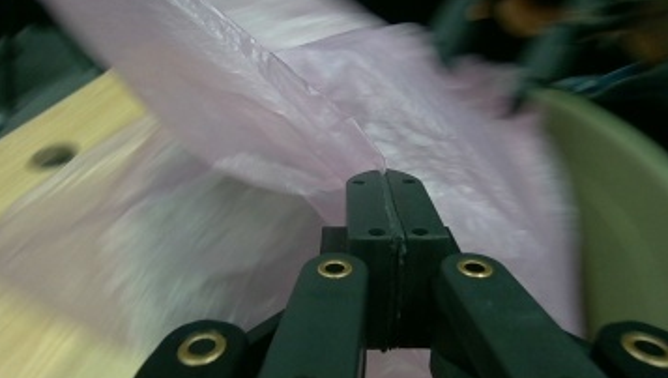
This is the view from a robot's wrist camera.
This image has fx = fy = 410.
How far off is pixel (378, 229) from whoever took this picture? -> About 8.5 cm.
Estimate how far from the lens pixel (382, 343) is. -> About 8.3 cm.
Relative to the camera, is pixel (573, 348) farther off than pixel (29, 45)? -> Nope.
How far away does pixel (373, 178) sit from the point where this was shot? -> About 11.9 cm.
Give the depth of pixel (562, 53) relative to the camera. -> About 17.1 cm.
Camera-to-pixel (0, 261) range? -> About 37.2 cm.
If you measured straight from pixel (573, 348) to pixel (562, 53) with a ruler, what would you get? -> About 15.8 cm.
